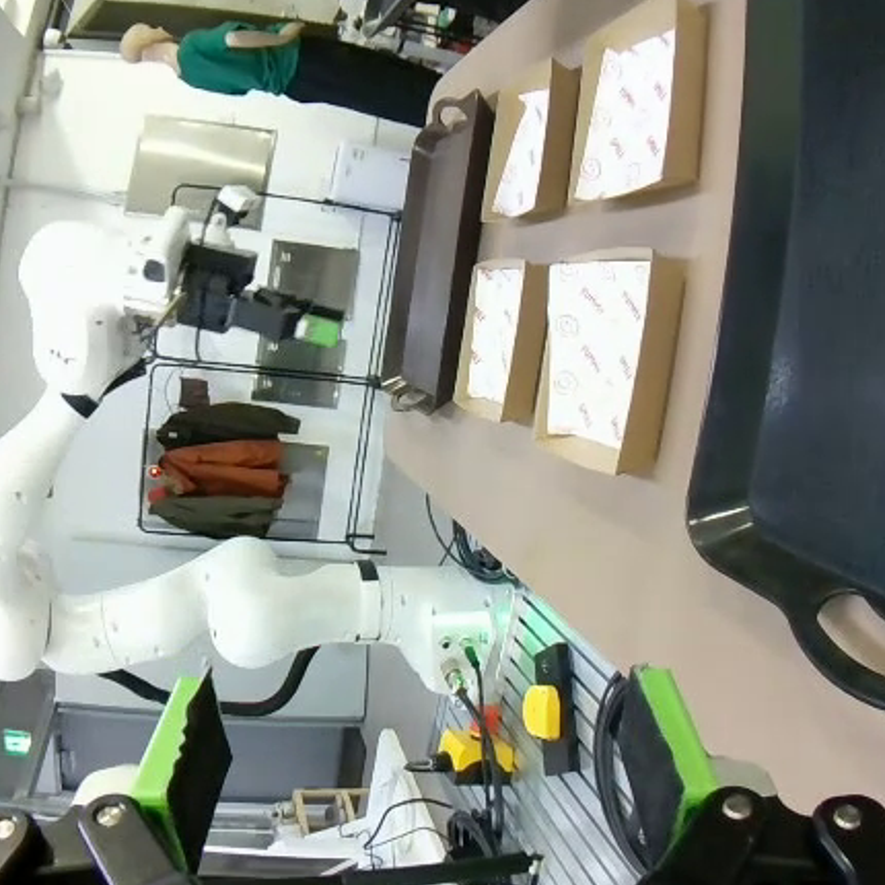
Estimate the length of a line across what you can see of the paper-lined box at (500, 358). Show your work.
True size: about 14.9 cm
Edge pixels: (492, 420), (515, 259)
Apparent size = sqrt((515 - 492)^2 + (420 - 259)^2) = 163 px
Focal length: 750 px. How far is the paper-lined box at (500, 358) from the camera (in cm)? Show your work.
Depth = focal length * true size / apparent size = 750 * 14.9 / 163 = 68.6 cm
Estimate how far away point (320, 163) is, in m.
4.202
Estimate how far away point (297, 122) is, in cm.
411.7
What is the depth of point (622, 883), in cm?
66.1
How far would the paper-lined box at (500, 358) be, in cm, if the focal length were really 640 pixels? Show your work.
Depth = focal length * true size / apparent size = 640 * 14.9 / 163 = 58.5 cm
